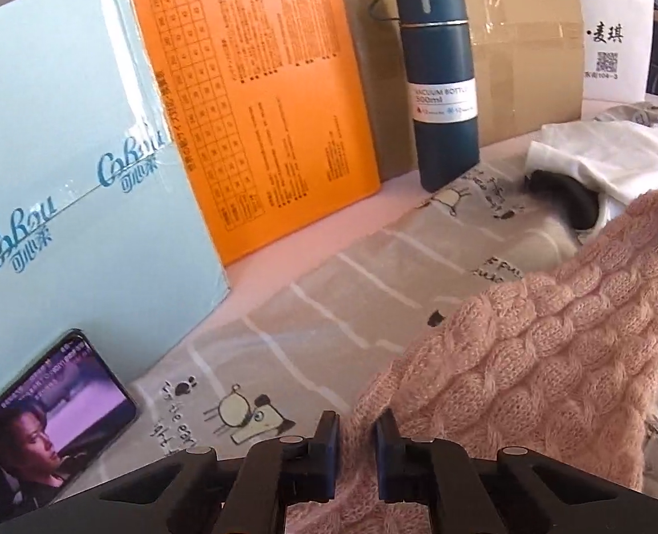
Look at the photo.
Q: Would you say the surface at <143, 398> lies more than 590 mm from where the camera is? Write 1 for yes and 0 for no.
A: 0
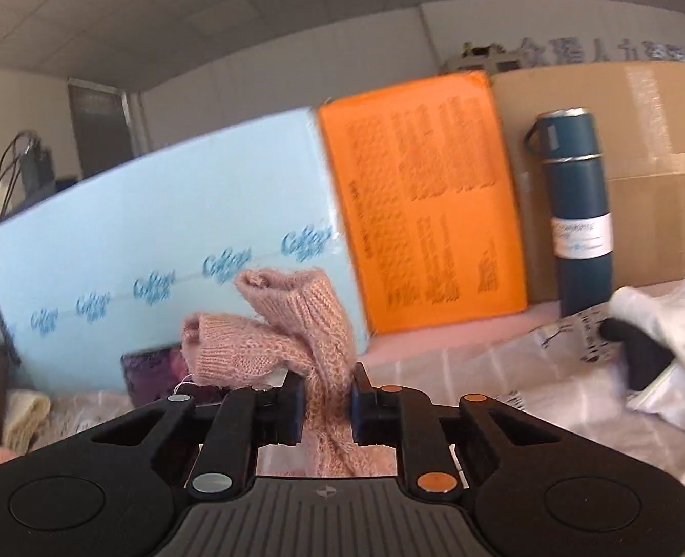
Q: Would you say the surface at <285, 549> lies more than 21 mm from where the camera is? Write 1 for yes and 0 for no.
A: 1
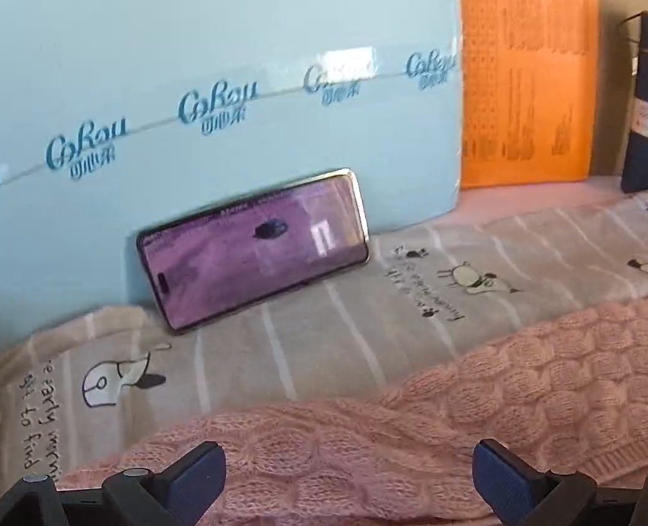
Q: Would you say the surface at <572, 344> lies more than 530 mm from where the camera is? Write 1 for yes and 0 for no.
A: 0
